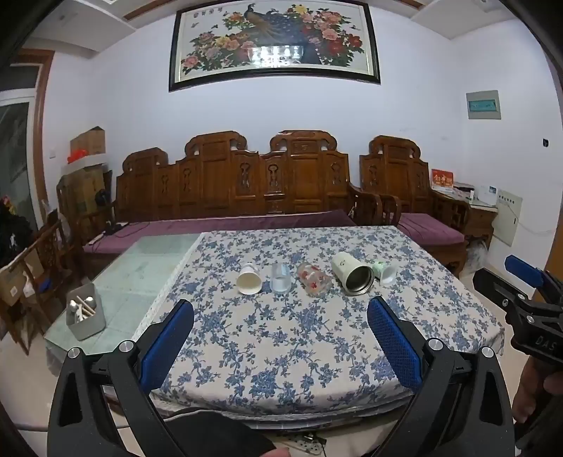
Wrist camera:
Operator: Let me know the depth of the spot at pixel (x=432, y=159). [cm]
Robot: 155.4 cm
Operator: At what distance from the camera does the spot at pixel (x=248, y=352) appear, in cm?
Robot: 39.9 cm
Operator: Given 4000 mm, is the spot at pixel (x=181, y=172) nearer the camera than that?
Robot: yes
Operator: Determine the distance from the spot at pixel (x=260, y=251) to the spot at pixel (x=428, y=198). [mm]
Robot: 1650 mm
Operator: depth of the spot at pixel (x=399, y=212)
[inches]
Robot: 42.9 in
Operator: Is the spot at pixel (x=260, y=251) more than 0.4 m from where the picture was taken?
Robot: yes
